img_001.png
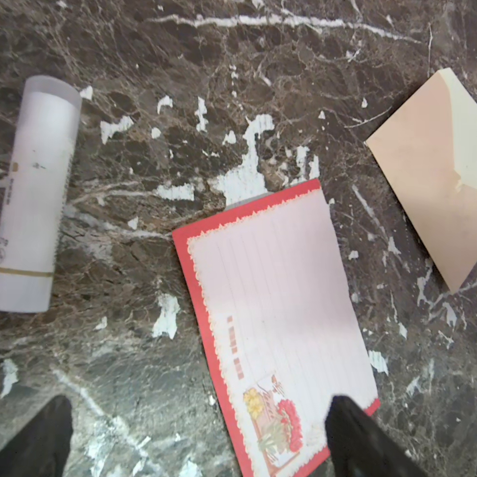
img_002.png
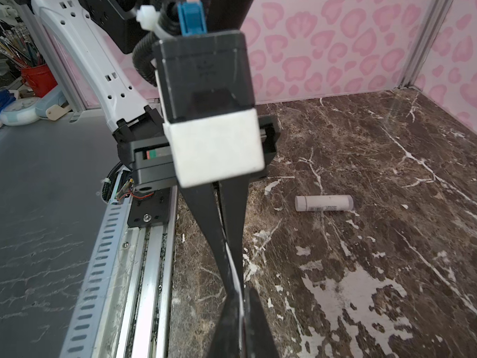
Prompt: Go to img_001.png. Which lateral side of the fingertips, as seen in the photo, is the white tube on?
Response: Left.

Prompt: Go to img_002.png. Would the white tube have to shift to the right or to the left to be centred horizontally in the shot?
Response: Left.

